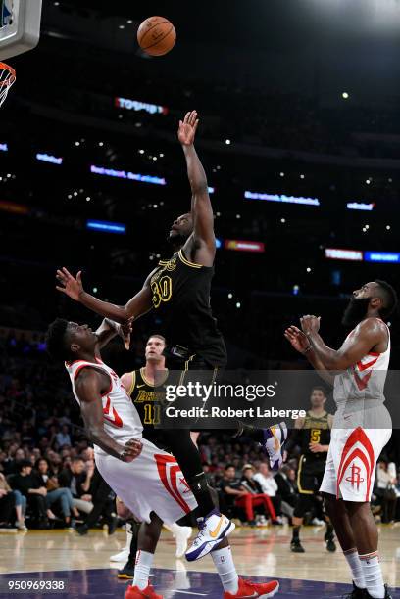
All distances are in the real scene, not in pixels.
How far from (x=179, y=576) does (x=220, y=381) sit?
2995 mm

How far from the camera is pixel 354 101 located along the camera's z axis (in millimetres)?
39500

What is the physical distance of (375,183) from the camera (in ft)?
128

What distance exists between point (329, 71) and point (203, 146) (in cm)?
825

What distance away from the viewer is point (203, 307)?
640cm

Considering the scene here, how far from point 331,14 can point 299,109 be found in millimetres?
6696

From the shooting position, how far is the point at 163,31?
794 cm

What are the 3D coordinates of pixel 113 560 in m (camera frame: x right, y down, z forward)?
(-1.02, 3.08, 9.51)

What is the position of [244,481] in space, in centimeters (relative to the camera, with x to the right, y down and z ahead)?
(99, 403, 1786)

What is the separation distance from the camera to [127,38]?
37.5m

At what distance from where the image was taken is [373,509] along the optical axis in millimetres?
19828

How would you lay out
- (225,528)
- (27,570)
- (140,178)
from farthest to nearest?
1. (140,178)
2. (27,570)
3. (225,528)

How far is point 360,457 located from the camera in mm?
6223

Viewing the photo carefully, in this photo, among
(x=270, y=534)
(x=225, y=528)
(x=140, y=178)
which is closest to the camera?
(x=225, y=528)

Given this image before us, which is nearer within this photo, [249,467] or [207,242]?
[207,242]

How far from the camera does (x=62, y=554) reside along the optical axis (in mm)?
10367

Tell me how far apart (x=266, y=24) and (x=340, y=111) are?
632cm

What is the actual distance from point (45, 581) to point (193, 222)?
371cm

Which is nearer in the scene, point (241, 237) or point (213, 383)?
point (213, 383)

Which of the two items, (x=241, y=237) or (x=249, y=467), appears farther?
(x=241, y=237)

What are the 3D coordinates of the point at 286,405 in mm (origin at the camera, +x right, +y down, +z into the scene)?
(2115, 2592, 19625)

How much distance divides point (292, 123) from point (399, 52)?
7139mm

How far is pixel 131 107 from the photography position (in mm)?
35812
